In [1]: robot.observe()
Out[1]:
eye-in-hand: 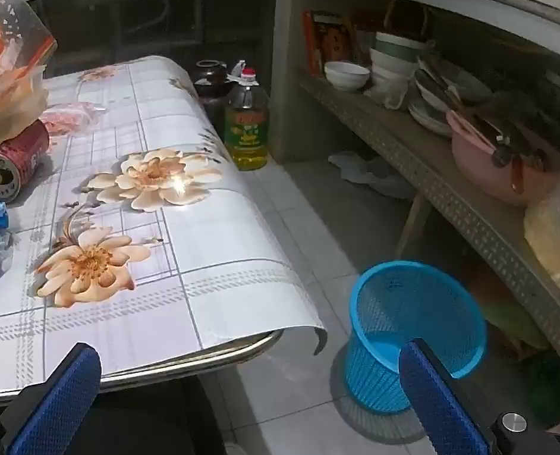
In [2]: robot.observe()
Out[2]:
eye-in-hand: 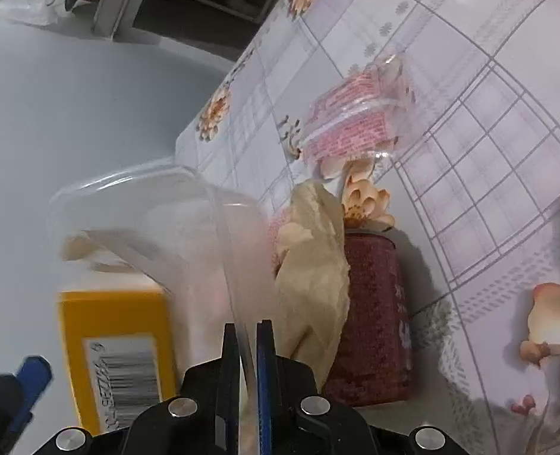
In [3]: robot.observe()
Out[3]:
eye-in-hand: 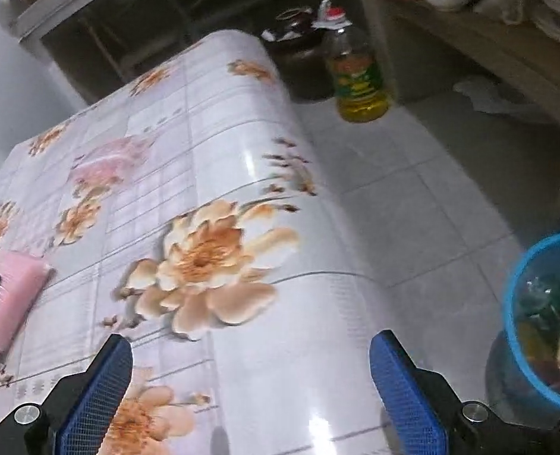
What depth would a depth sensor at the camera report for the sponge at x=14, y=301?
282mm.

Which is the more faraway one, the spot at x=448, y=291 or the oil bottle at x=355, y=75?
The oil bottle at x=355, y=75.

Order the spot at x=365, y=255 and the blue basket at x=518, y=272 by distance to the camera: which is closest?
The spot at x=365, y=255.

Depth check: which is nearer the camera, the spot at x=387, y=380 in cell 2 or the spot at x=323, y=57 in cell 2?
The spot at x=387, y=380 in cell 2.

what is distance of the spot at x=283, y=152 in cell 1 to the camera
1268mm.

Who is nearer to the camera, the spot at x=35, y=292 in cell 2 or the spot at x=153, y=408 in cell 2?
The spot at x=153, y=408 in cell 2.

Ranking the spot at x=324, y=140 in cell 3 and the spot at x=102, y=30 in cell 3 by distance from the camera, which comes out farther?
The spot at x=102, y=30 in cell 3.

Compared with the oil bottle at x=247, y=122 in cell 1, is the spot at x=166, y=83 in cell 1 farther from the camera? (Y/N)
N.

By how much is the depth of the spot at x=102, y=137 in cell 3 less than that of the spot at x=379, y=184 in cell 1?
690mm.

